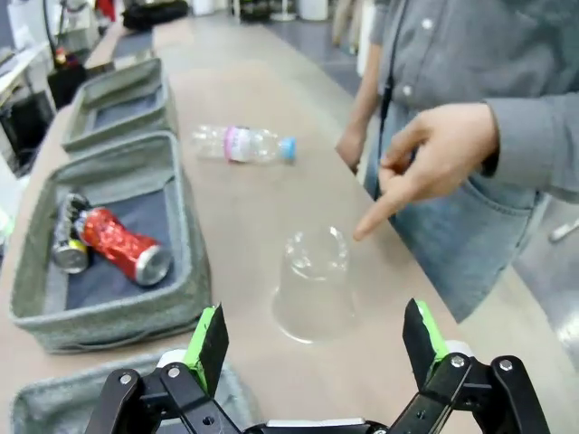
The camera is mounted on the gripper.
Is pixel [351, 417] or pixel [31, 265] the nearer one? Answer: Pixel [351, 417].
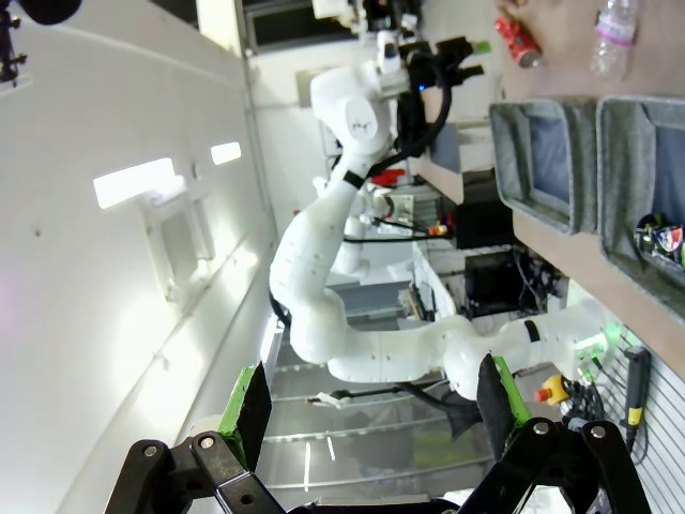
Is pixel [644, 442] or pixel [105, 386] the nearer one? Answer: Pixel [644, 442].
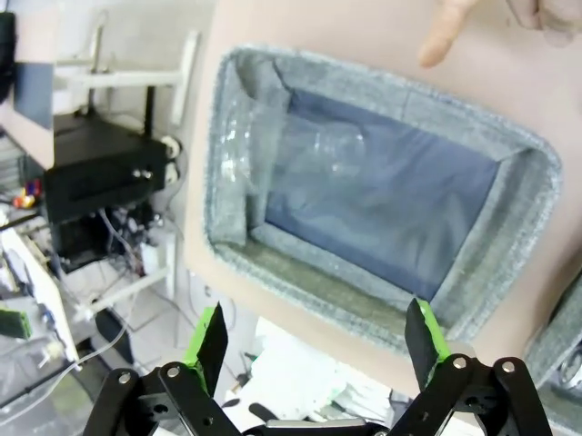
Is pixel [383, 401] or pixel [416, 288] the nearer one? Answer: Pixel [416, 288].
